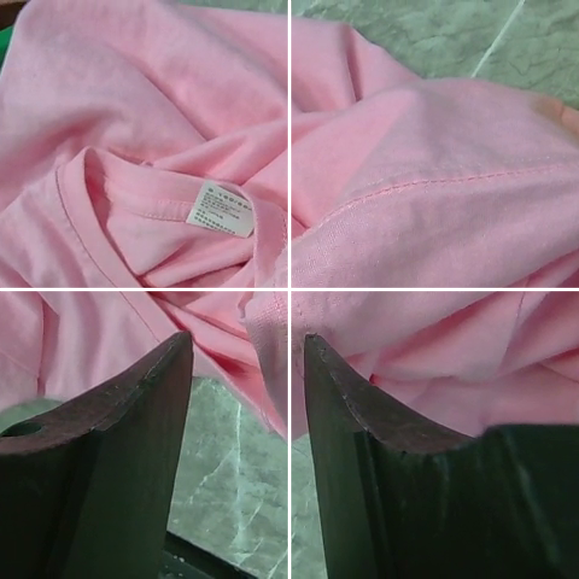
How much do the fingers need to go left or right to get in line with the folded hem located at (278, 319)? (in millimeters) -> 10 millimetres to the right
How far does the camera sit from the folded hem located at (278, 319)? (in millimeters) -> 156 millimetres
